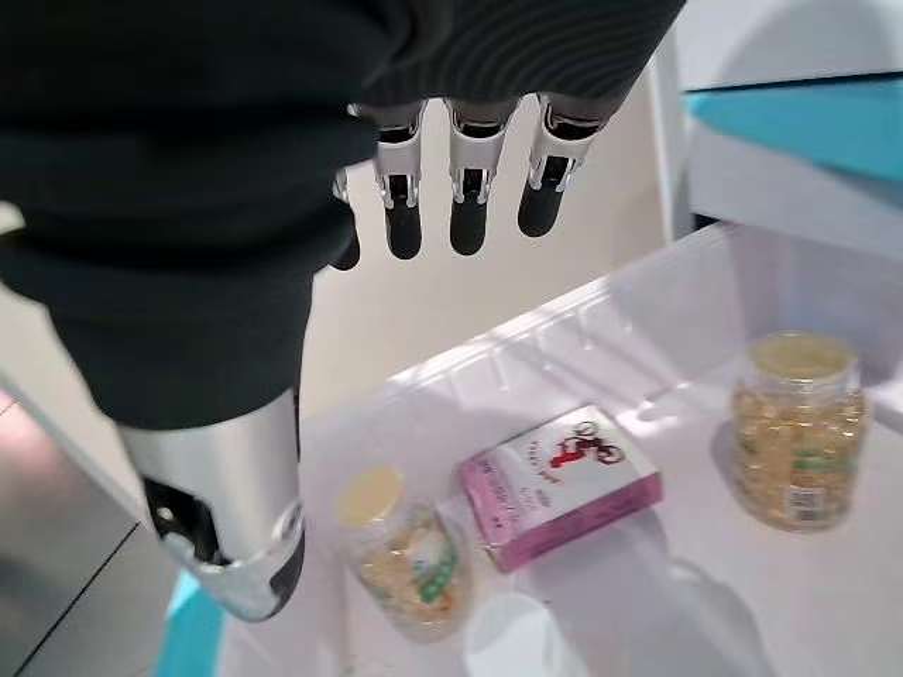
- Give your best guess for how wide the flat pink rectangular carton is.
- about 7.6 cm
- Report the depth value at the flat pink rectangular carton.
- about 26.6 cm
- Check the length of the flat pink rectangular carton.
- about 11.0 cm
